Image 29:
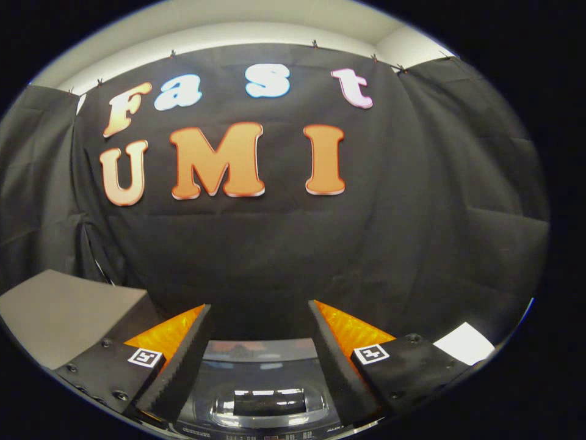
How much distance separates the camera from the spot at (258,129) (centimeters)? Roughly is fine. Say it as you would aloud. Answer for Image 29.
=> Seventy-one centimetres
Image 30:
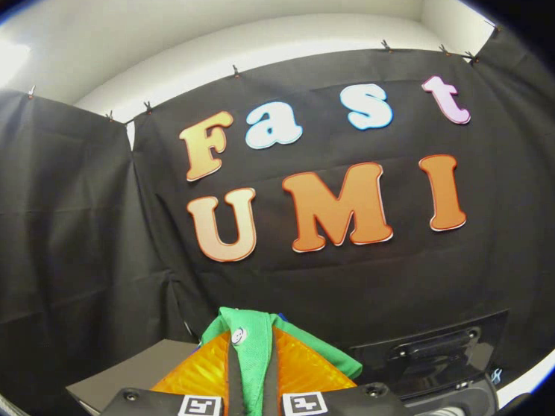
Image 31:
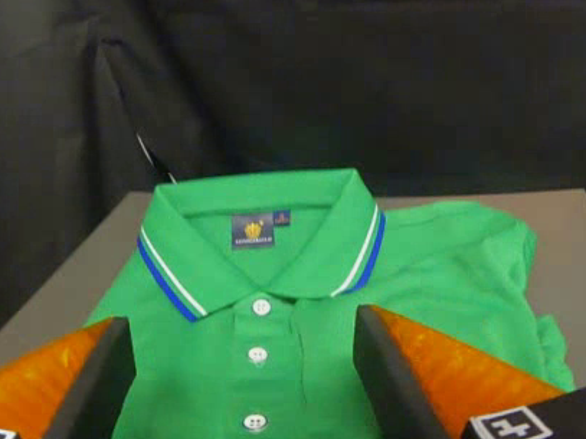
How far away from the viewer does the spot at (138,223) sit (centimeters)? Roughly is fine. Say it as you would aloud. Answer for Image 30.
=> One hundred four centimetres
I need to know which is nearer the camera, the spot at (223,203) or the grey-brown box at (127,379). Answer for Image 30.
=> The grey-brown box at (127,379)
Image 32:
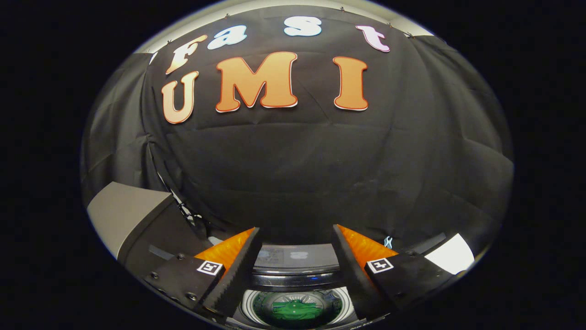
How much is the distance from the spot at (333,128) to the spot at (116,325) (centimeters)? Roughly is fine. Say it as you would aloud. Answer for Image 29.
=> Ninety-five centimetres
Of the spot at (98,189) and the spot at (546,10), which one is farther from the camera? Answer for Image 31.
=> The spot at (98,189)
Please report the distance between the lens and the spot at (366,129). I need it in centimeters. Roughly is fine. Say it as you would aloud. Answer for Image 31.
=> Ninety centimetres
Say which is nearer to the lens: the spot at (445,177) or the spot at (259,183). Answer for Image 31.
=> The spot at (259,183)
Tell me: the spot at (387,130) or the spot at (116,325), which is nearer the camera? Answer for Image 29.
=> The spot at (116,325)
